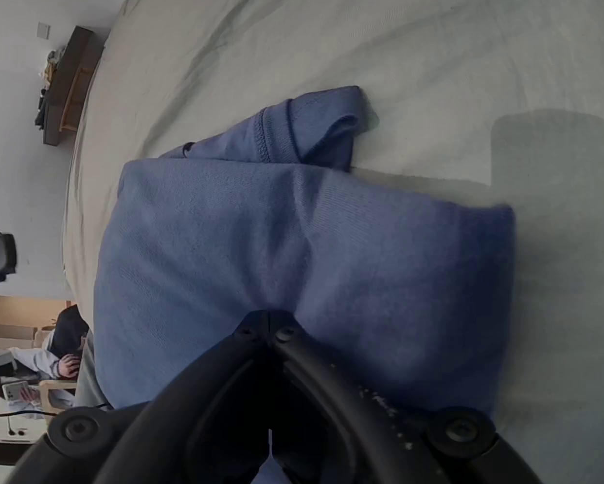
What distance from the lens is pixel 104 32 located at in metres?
1.12

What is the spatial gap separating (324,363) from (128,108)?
15.85 inches

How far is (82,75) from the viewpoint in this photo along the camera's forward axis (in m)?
1.04

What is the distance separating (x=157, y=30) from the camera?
0.28 metres

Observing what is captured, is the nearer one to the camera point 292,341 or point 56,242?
point 292,341

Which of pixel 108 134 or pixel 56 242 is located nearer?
pixel 108 134

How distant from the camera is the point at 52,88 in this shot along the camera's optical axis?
983 millimetres

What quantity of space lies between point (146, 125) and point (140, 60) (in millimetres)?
183

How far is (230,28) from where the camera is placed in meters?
0.15

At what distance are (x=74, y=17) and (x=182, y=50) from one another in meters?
1.88

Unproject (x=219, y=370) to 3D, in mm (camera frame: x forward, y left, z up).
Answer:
(73, 23, -38)

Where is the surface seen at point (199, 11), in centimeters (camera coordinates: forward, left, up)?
(19.0, 9.7, 22.1)

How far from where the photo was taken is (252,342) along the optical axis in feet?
0.29

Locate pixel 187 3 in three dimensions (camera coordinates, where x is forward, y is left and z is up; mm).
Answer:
(215, 128, 270)

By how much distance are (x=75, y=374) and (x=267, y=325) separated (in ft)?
4.91

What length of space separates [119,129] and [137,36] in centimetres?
23.4

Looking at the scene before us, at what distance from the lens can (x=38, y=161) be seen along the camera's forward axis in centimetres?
150.9

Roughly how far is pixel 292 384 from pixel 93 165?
1.970ft

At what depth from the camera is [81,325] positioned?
1204mm

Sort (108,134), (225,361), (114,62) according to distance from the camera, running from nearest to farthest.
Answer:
(225,361) < (108,134) < (114,62)

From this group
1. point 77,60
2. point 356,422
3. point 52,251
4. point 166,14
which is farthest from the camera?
point 52,251

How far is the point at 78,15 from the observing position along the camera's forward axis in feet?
2.93

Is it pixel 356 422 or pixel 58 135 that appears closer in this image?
pixel 356 422
